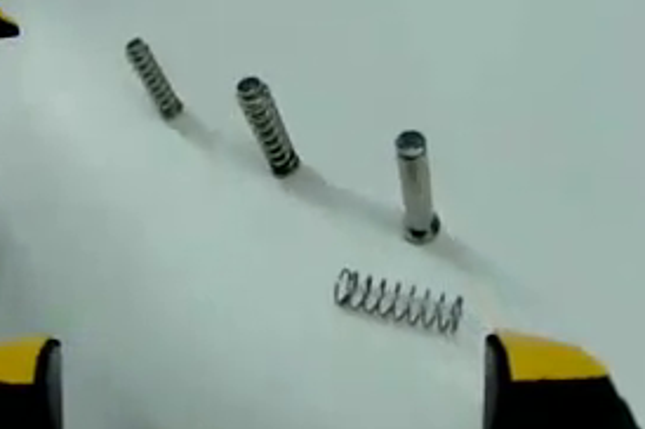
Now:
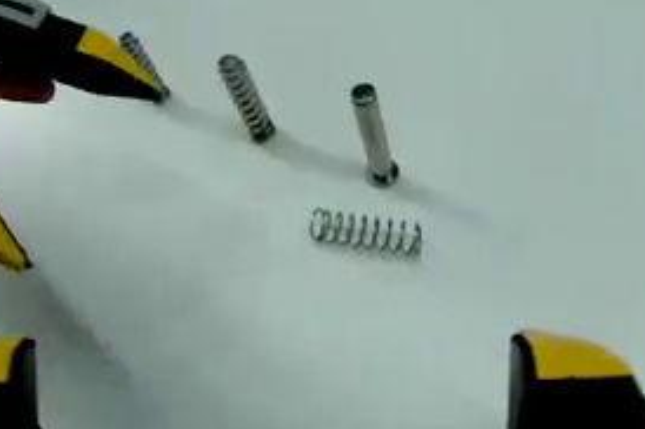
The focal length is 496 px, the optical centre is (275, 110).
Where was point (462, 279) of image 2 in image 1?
hidden
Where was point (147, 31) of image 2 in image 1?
[158, 36]
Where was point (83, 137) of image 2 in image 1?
[91, 150]
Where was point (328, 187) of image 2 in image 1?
[356, 238]
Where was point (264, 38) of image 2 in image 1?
[291, 52]
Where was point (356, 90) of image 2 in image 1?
[402, 139]
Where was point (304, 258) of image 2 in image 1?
[326, 319]
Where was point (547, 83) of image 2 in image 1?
[603, 129]
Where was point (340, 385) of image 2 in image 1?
out of view
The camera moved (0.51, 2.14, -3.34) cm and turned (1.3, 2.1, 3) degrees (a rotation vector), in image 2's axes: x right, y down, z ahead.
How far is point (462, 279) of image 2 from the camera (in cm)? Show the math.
Same point in image 1: hidden, so can't triangulate
Estimated depth ≈ 19.3 cm
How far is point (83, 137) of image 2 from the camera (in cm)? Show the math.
Same point in image 1: (91, 150)
Lens distortion: too large to triangulate
Estimated depth ≈ 35.8 cm
